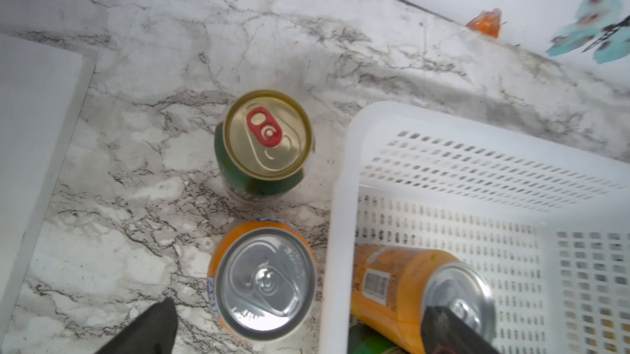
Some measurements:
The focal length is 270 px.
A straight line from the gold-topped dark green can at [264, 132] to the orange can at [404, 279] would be 122 millimetres long.
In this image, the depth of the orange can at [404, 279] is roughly 168 millimetres.
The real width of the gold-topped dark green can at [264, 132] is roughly 59 millimetres.
